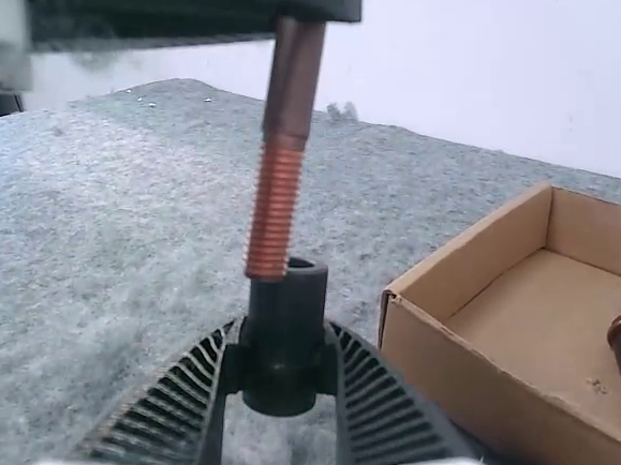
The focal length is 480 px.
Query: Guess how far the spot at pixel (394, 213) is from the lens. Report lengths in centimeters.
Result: 33.6 centimeters
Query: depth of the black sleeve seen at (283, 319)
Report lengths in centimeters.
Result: 10.9 centimeters
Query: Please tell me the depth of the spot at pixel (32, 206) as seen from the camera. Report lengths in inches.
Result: 13.6 inches
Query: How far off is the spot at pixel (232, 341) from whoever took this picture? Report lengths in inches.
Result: 4.5 inches
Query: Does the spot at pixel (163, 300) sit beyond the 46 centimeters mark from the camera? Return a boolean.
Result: false
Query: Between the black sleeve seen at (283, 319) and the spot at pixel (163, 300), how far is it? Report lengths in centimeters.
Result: 15.5 centimeters
